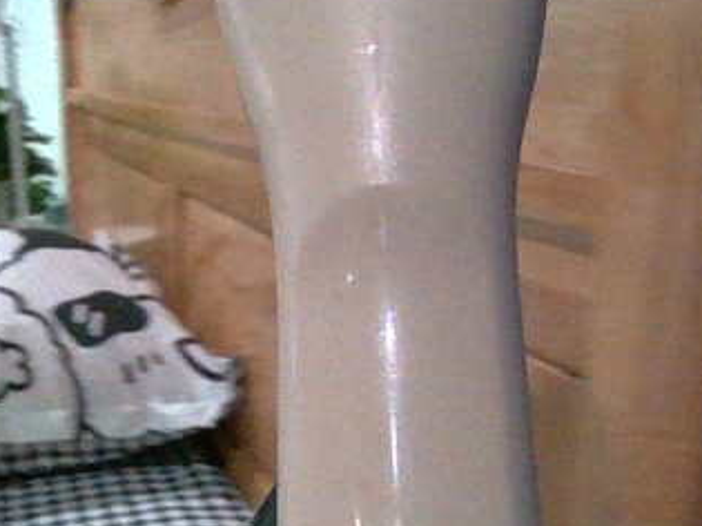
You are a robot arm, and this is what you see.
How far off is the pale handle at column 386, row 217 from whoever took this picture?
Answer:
~8.2 centimeters
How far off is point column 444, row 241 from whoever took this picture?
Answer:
~8.2 centimeters
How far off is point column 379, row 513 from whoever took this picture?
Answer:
~7.2 centimeters
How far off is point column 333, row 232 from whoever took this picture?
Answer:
~8.3 centimeters
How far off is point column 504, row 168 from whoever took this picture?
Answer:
~8.8 centimeters
